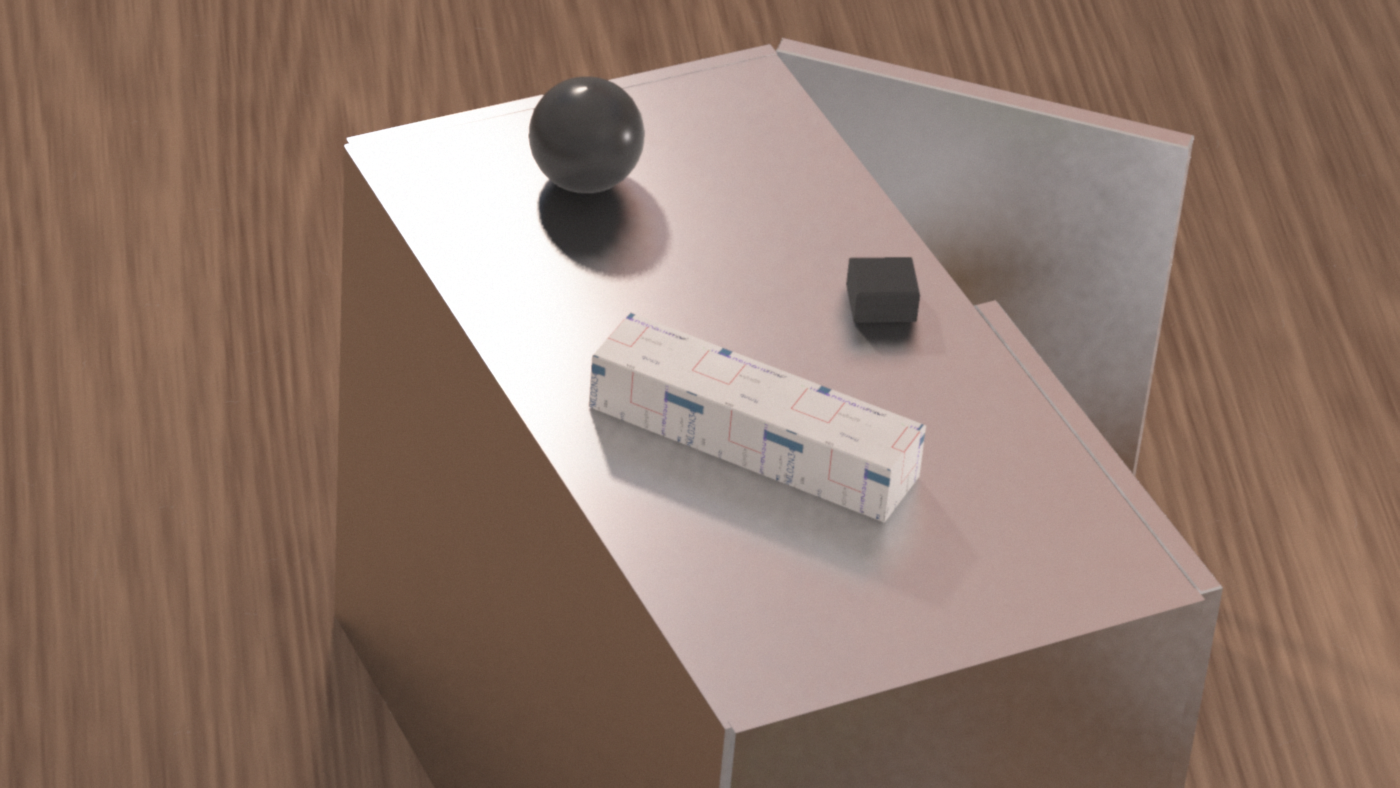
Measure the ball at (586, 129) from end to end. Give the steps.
True span ≈ 6.6 cm
Edges: (586, 76), (586, 192)
Span in the image = 192 - 76 = 116 px
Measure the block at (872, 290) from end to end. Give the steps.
True span ≈ 4.0 cm
Edges: (847, 290), (918, 290)
Span in the image = 918 - 847 = 71 px
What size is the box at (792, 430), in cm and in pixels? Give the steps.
True span ≈ 18.6 cm
Edges: (594, 354), (917, 478)
Span in the image = √((917 - 594)² + (478 - 354)²) = 346 px
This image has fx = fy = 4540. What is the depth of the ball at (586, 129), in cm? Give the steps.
Distance = focal length × true span / span in the image = 4540 × 6.6 / 116 = 258.3 cm
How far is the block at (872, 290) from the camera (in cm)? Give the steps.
Distance = focal length × true span / span in the image = 4540 × 4.0 / 71 = 255.8 cm
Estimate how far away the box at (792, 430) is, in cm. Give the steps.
Distance = focal length × true span / span in the image = 4540 × 18.6 / 346 = 244.1 cm
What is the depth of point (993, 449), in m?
2.460
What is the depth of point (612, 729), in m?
2.436
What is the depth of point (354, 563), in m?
2.801
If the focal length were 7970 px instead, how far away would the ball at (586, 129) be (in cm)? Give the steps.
Distance = focal length × true span / span in the image = 7970 × 6.6 / 116 = 453.5 cm
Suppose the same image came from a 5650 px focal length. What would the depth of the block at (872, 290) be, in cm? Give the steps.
Distance = focal length × true span / span in the image = 5650 × 4.0 / 71 = 318.3 cm
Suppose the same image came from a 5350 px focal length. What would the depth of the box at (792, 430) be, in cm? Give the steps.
Distance = focal length × true span / span in the image = 5350 × 18.6 / 346 = 287.6 cm
